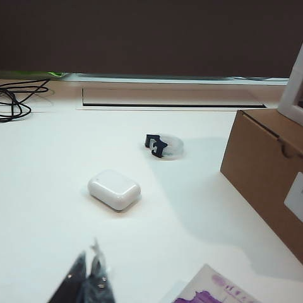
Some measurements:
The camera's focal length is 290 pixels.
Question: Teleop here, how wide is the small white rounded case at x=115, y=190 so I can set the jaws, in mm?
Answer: ~55 millimetres

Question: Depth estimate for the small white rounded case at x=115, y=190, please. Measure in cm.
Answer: ~30.9 centimetres

